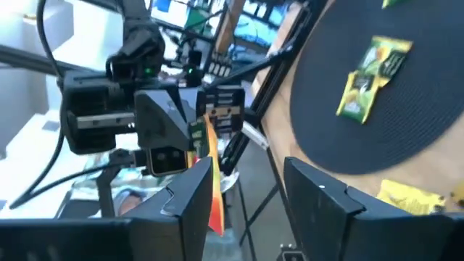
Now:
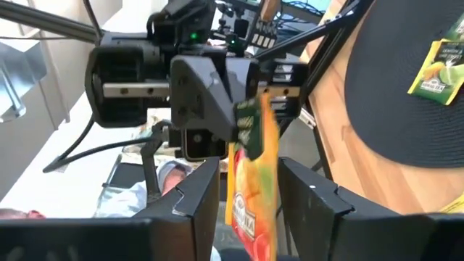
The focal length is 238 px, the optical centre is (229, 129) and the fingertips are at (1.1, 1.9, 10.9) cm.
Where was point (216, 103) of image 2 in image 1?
[174, 124]
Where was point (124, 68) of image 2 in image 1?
[93, 104]
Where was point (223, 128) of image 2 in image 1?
[182, 142]
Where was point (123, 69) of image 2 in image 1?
[92, 105]
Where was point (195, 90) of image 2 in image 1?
[156, 116]
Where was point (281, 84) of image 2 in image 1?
[225, 105]
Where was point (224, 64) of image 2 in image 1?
[177, 94]
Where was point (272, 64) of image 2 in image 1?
[215, 90]
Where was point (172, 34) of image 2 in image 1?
[128, 70]
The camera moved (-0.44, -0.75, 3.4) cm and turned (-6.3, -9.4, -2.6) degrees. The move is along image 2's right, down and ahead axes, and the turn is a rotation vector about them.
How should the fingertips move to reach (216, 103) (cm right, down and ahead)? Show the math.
Same point in image 1: (174, 124)
Lens distortion: small
With the camera's turn undone = (174, 124) rotated by (6.3, 9.4, 2.6) degrees = (215, 96)
Parallax in y = 96 − 103 = -7 px, too small to triangulate
Depth by eye ≈ 14.4 cm
Right of the camera = (x − centre x) × depth / focal length = (216 − 229) × 14.4 / 238 = -0.8 cm
Down from the camera = (y − centre y) × depth / focal length = (103 − 129) × 14.4 / 238 = -1.6 cm
From the fingertips = (right, down, depth) − fingertips = (-0.8, -1.6, 14.4) − (1.1, 1.9, 10.9) = (-1.9, -3.5, 3.5) cm
Would the fingertips close on that exact spot? no
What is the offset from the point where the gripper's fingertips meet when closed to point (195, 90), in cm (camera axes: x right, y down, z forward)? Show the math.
Same point in image 1: (156, 116)
Lens distortion: small
With the camera's turn undone = (156, 116) rotated by (6.3, 9.4, 2.6) degrees = (198, 88)
Parallax in x = 198 − 195 = 3 px, too small to triangulate
Depth by eye ≈ 17.7 cm
Right of the camera = (x − centre x) × depth / focal length = (195 − 229) × 17.7 / 238 = -2.5 cm
Down from the camera = (y − centre y) × depth / focal length = (90 − 129) × 17.7 / 238 = -2.9 cm
From the fingertips = (right, down, depth) − fingertips = (-2.5, -2.9, 17.7) − (1.1, 1.9, 10.9) = (-3.6, -4.8, 6.8) cm
Would the fingertips close on that exact spot? no
